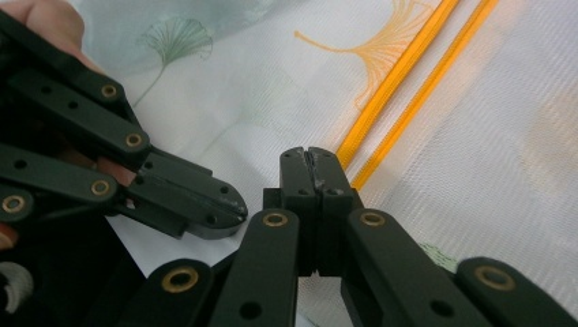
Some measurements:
Checking the point at (x=361, y=30) against the point at (x=336, y=184), the farther from the camera turns out to be the point at (x=361, y=30).
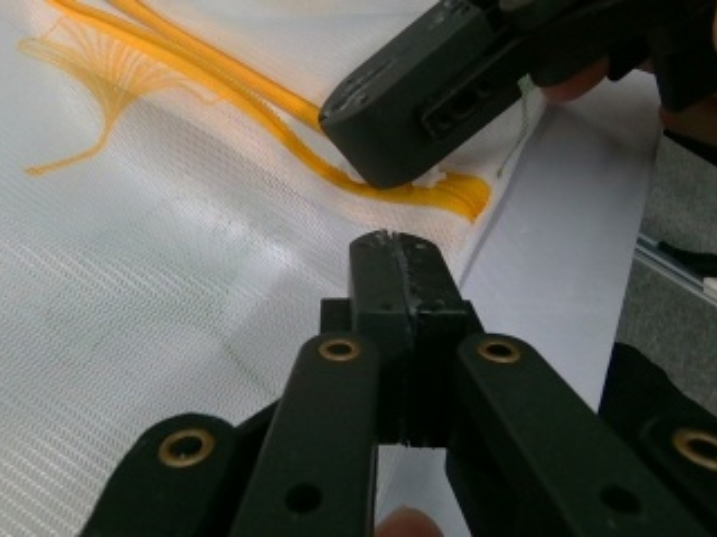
Checking the point at (x=606, y=296) against the point at (x=294, y=347), the farther from the camera turns out to be the point at (x=606, y=296).
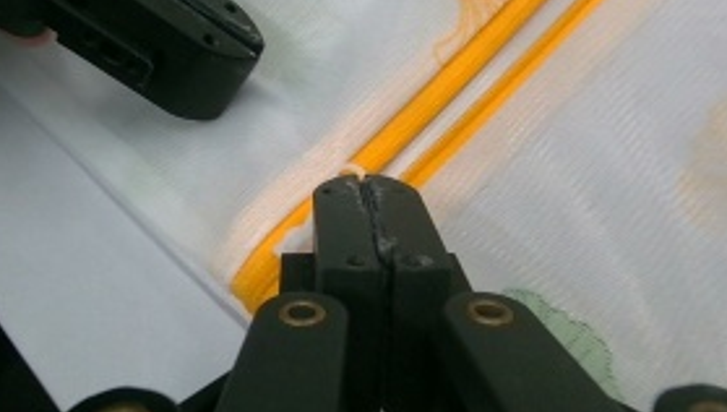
Checking the point at (x=525, y=311) against the point at (x=149, y=374), the farther from the camera turns out to be the point at (x=149, y=374).
